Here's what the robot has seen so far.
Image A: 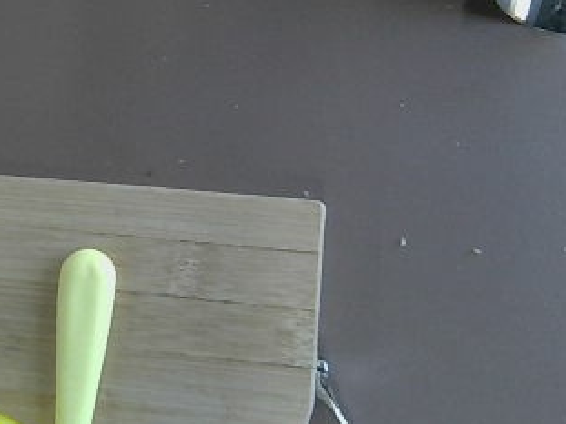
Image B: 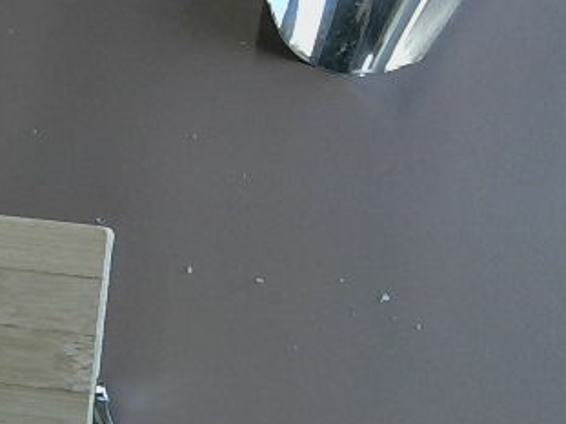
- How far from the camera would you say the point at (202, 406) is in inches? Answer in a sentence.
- It's about 13.7 inches away.
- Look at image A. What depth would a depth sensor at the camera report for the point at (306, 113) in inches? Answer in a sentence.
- The point at (306, 113) sits about 13.8 inches away.
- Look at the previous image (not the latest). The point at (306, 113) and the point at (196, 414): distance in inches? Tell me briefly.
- About 5.1 inches apart.
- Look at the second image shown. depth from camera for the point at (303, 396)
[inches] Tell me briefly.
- Somewhere near 13.9 inches.
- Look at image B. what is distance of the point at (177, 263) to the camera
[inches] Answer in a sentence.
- The depth is 13.7 inches.
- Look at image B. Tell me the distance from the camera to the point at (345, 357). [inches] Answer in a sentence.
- I'd estimate 14.0 inches.
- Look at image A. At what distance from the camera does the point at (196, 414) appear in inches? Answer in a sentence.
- That's 13.2 inches.
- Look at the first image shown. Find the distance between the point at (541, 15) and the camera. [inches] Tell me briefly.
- 13.5 inches.
